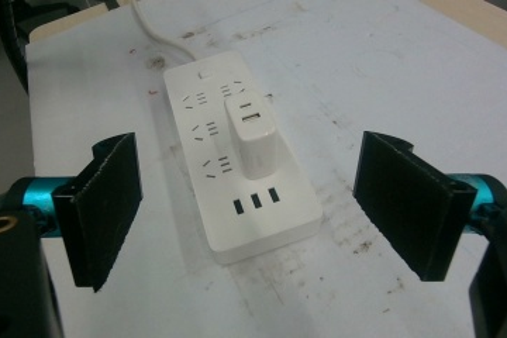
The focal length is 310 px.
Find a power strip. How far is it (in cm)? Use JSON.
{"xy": [259, 207], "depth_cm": 22.6}
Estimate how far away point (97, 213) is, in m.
0.081
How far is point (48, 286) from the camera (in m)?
0.054
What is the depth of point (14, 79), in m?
1.674
